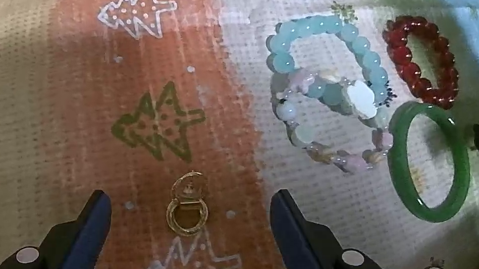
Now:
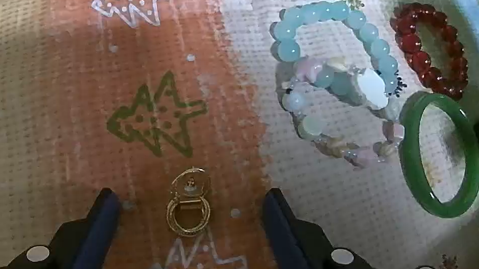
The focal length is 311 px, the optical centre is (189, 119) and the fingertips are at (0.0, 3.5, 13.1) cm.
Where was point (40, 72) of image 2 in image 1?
[48, 80]
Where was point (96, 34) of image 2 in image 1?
[101, 45]
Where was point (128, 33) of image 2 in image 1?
[132, 44]
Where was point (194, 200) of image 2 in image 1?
[193, 201]
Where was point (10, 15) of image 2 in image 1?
[19, 24]
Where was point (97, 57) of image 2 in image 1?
[102, 67]
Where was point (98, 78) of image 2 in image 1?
[103, 87]
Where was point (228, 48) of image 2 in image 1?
[226, 60]
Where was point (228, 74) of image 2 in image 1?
[225, 85]
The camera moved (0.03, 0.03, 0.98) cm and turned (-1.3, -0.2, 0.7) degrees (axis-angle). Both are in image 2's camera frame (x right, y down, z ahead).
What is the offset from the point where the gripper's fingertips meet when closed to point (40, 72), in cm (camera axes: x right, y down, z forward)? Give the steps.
Same point in image 1: (48, 80)
Lens distortion: too large to triangulate
Estimated depth: about 13.8 cm
Right of the camera: about -7.3 cm
Down from the camera: about -2.3 cm
Offset = (right, down, depth) - fingertips = (-7.3, -2.3, 13.8) - (0.0, 3.5, 13.1) = (-7.3, -5.8, 0.7) cm
Between the fingers? no
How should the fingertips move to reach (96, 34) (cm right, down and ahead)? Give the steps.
Same point in image 1: (101, 45)
Lens distortion: small
With the camera's turn undone = (101, 45) rotated by (1.3, 0.2, -0.7) degrees = (101, 39)
Shift in x = 101 - 96 = 5 px, too small to triangulate
Estimated depth: about 14.6 cm
Right of the camera: about -4.7 cm
Down from the camera: about -4.3 cm
Offset = (right, down, depth) - fingertips = (-4.7, -4.3, 14.6) - (0.0, 3.5, 13.1) = (-4.7, -7.8, 1.5) cm
Between the fingers? no
